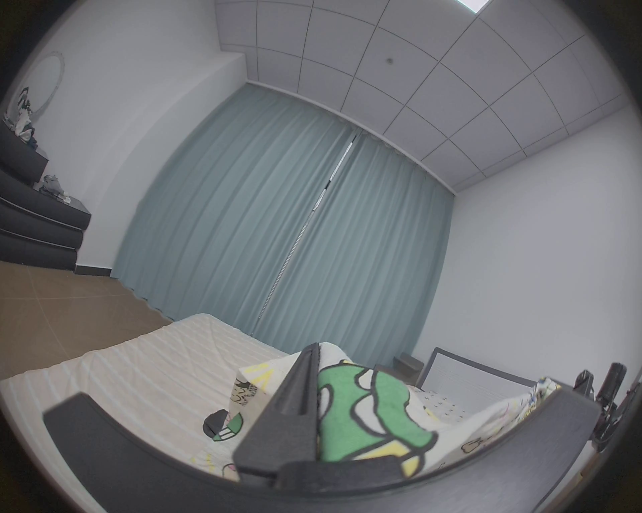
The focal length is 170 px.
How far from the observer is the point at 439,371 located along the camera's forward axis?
117.4cm

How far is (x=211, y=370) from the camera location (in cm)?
56.2

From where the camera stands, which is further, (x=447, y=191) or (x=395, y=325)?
(x=447, y=191)

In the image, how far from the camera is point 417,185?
190.4 centimetres

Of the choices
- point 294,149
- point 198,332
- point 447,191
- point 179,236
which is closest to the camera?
point 198,332

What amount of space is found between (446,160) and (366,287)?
1.860 m

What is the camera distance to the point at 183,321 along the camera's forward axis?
78.3 cm

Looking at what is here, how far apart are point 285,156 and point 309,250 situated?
1.008 metres

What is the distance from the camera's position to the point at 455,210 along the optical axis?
1935mm

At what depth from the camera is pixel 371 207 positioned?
171.3cm

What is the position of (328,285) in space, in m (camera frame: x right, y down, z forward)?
(0.072, 0.257, 1.532)

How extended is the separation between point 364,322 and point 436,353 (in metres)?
0.778

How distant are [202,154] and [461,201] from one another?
318.4cm

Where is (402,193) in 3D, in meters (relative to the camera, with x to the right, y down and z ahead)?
(0.960, -0.735, 1.830)

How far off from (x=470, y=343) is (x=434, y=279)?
0.855 meters

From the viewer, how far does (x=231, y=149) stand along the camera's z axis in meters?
1.497

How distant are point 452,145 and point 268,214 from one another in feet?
7.059

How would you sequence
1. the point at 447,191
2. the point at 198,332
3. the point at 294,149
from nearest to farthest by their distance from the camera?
the point at 198,332 < the point at 294,149 < the point at 447,191

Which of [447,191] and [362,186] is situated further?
[447,191]

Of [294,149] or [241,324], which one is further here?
[294,149]

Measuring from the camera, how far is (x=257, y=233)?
1.454 metres

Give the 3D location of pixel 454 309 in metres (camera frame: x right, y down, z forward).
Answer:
(1.328, 0.524, 1.409)

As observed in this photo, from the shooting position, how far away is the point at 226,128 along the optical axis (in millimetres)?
1510
